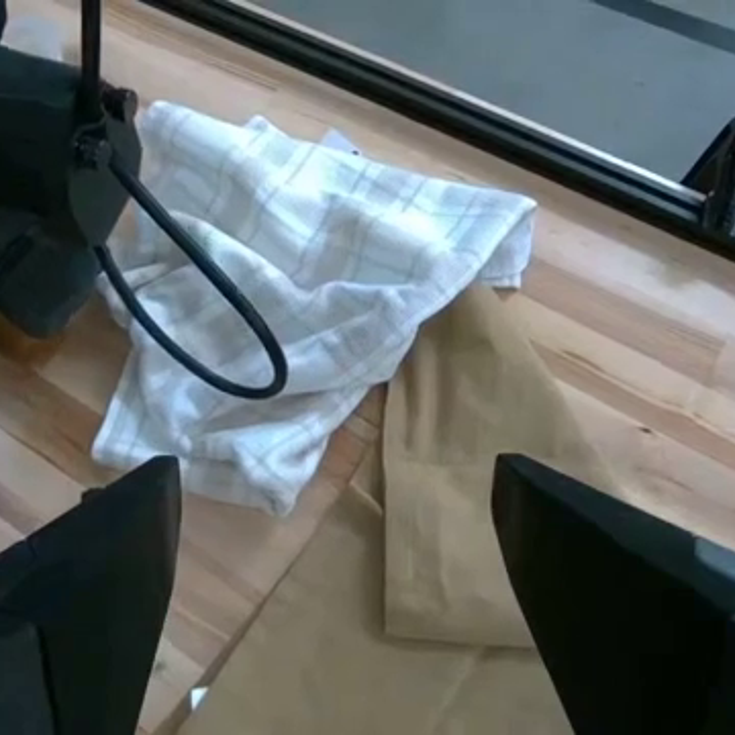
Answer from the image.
Is the white checked cloth at (348, 241) positioned to the left or right of the gripper in this frame? Right.
How far away does the white checked cloth at (348, 241) sit from the point where this was shot? Round it. Approximately 16in.
